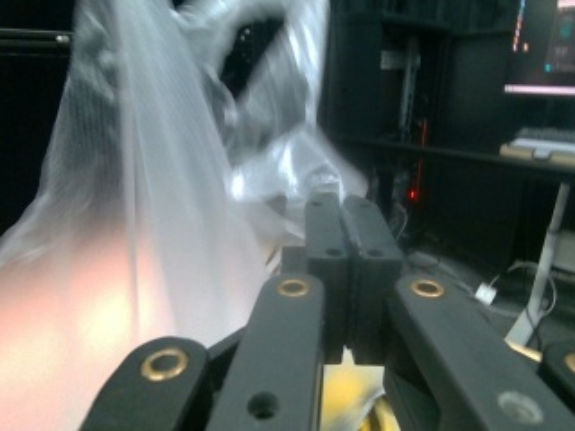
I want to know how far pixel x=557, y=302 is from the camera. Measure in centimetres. 158.5
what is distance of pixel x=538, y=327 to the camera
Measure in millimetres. 1452
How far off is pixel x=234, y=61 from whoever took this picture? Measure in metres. 1.394
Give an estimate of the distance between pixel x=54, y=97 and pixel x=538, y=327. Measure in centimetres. 179.7
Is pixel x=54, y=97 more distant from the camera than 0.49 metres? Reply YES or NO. YES.
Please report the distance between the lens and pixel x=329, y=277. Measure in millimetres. 80
